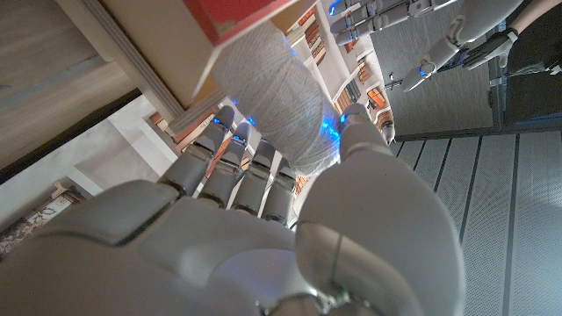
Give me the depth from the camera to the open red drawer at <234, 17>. 6.5 centimeters
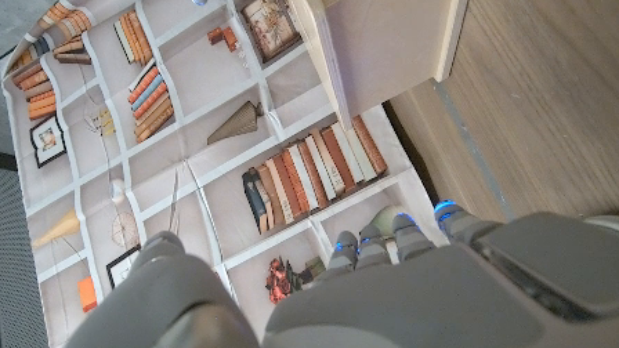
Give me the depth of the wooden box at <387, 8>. 22.2 centimeters
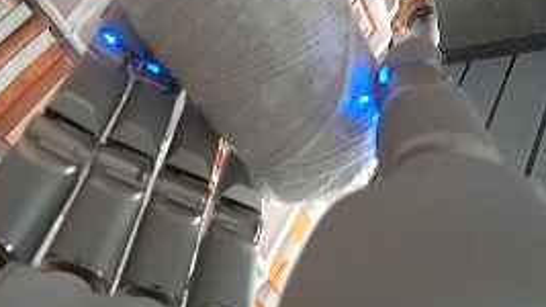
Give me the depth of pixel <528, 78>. 209.5 centimeters
